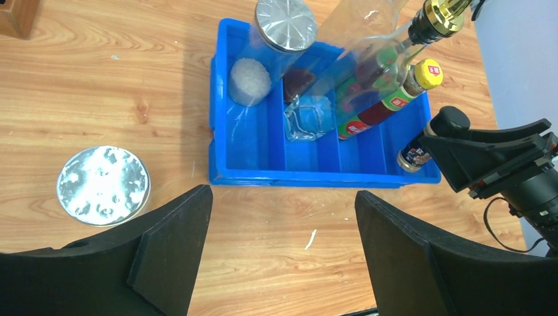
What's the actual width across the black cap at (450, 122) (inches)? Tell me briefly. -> Just about 1.7 in.
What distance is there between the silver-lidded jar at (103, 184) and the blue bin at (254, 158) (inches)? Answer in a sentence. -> It comes to 8.9 in.
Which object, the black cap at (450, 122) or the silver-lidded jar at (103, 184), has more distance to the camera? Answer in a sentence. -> That would be the black cap.
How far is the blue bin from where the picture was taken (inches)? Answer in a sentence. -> It's 16.0 in away.
